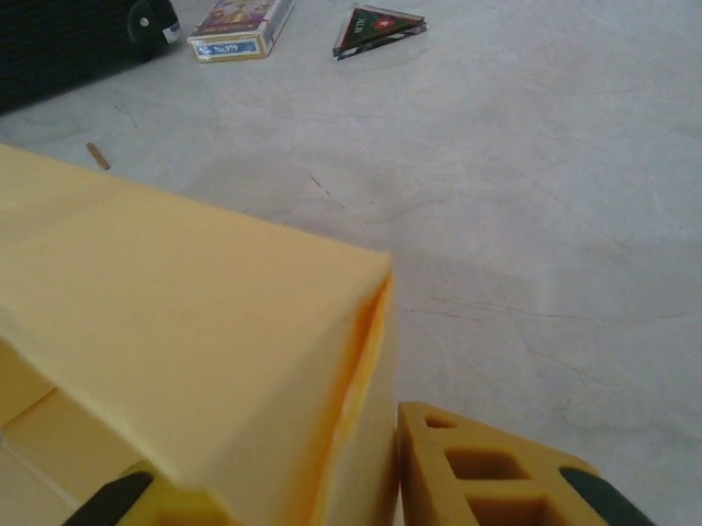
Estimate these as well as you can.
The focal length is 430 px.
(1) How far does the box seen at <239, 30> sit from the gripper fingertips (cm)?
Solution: 31.5 centimeters.
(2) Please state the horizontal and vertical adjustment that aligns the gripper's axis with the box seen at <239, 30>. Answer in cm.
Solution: Left 8.1 centimeters; up 8.8 centimeters.
